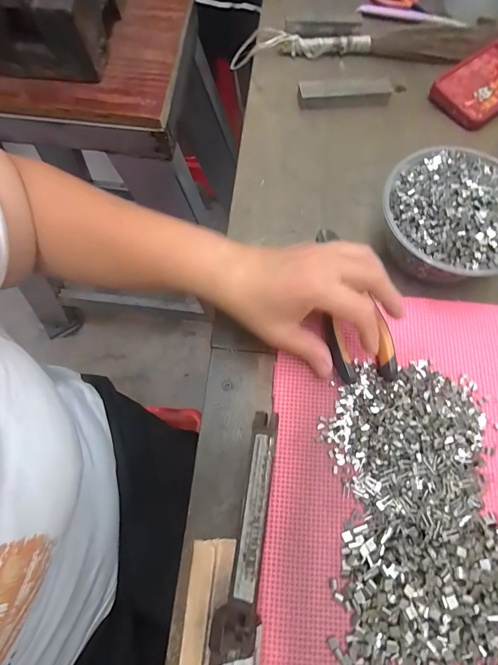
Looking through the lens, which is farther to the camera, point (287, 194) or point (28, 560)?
point (287, 194)

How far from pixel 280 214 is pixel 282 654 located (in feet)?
1.219

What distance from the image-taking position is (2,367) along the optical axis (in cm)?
20.1

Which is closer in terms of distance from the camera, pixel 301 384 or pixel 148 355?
pixel 301 384

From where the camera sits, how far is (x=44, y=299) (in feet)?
3.412

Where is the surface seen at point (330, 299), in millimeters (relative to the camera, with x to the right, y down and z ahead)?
(56, -22, 223)

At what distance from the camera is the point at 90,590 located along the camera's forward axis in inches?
11.25

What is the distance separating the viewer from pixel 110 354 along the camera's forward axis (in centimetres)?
102.9

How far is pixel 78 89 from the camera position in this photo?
1.559ft

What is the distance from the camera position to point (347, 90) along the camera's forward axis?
1.321ft

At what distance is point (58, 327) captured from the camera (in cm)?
104.6

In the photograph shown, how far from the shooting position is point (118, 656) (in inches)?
11.91

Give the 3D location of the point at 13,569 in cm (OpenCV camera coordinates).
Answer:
(-12.7, 12.8, 17.5)

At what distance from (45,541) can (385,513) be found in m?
0.226

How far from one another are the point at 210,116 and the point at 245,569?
102.3cm

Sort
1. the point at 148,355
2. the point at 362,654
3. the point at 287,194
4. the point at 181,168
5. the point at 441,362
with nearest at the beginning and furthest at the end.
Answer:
1. the point at 362,654
2. the point at 441,362
3. the point at 287,194
4. the point at 181,168
5. the point at 148,355

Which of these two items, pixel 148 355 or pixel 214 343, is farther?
pixel 148 355

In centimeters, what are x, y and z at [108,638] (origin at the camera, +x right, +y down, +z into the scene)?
(-13.8, 30.0, 31.0)

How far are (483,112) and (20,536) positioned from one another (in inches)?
23.11

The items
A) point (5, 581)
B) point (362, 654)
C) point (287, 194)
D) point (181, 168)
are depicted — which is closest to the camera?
point (5, 581)

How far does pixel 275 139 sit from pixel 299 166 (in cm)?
4.4

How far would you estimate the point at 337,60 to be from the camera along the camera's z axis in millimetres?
439

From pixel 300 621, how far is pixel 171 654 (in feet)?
0.312
